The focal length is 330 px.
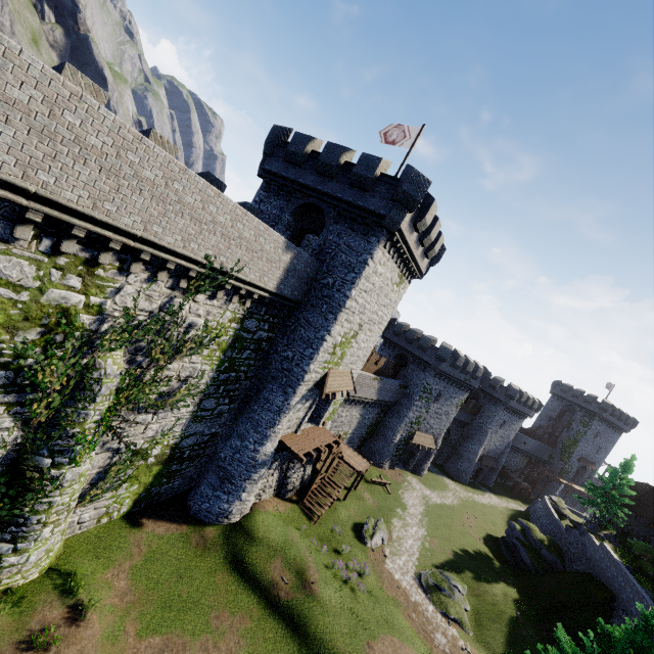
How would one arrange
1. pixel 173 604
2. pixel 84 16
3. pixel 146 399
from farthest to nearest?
1. pixel 84 16
2. pixel 173 604
3. pixel 146 399

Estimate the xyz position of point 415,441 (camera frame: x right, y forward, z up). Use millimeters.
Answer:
(11302, 41812, -14700)

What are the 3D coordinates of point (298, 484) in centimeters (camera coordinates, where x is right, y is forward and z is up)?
(-228, 2655, -1282)

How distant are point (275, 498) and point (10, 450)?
17.4 m

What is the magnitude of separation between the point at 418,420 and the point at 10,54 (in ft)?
142

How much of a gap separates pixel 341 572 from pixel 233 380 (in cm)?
1375

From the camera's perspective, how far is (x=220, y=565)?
57.1 feet

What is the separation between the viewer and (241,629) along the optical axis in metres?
15.3

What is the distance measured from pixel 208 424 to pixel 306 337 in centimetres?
755

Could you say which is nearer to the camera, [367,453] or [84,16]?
[367,453]

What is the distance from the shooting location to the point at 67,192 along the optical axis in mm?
8180

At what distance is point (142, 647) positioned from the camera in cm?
1265

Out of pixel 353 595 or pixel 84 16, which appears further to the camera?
pixel 84 16

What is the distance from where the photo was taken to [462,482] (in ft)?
170

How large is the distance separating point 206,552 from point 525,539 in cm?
3577

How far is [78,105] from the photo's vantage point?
7551mm

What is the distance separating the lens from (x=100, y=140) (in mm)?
8188

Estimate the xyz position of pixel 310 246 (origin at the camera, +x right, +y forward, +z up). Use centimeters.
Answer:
(-140, 2716, 666)

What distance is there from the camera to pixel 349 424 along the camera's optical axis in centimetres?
3669

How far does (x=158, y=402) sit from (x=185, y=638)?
9913 millimetres

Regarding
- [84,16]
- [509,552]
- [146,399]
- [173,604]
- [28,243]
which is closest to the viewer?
[28,243]

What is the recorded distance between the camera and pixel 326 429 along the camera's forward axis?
25.4m

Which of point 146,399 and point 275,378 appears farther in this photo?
point 275,378
